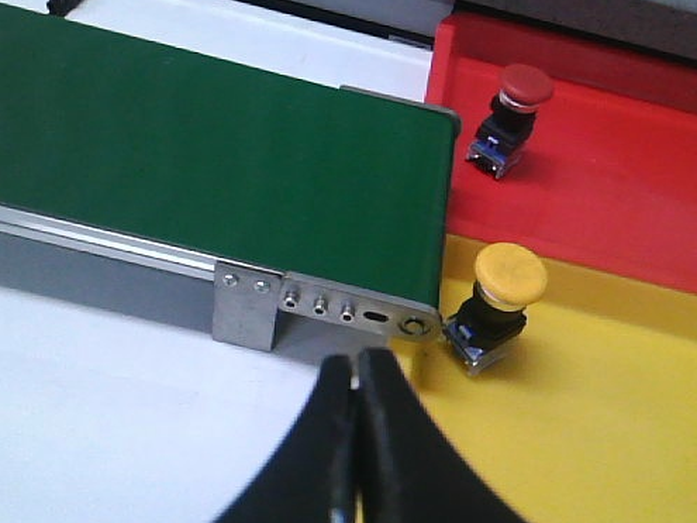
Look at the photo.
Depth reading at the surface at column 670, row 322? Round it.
The depth is 17 inches.
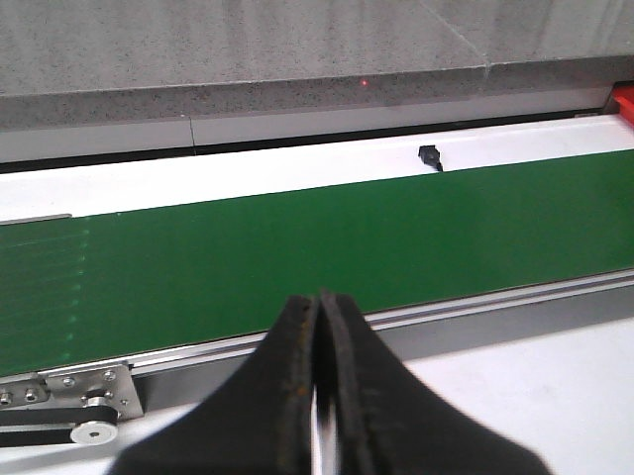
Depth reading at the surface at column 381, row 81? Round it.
The depth is 23 inches.
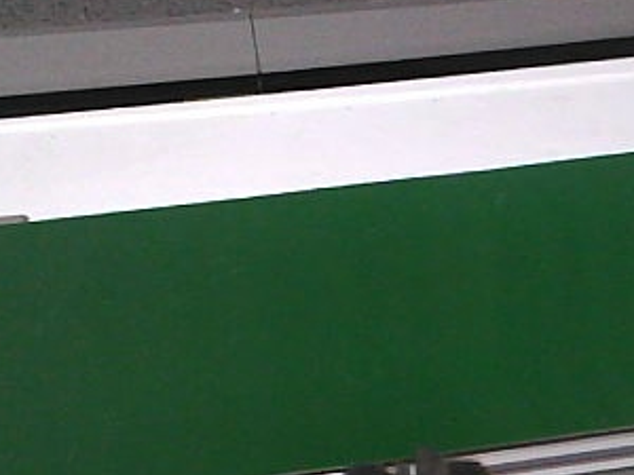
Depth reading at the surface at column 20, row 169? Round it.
The depth is 24 inches.
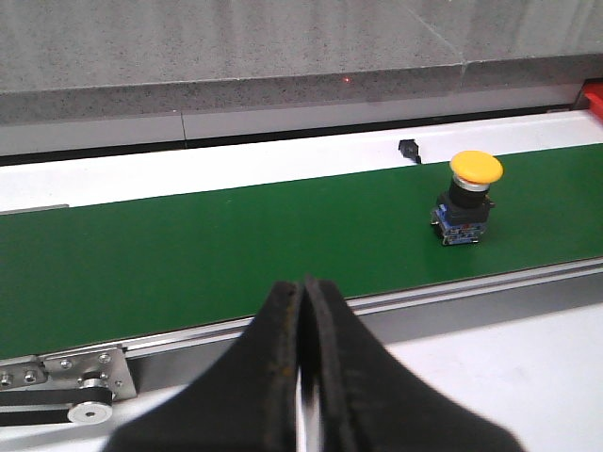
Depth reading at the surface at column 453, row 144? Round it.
The depth is 25 inches.
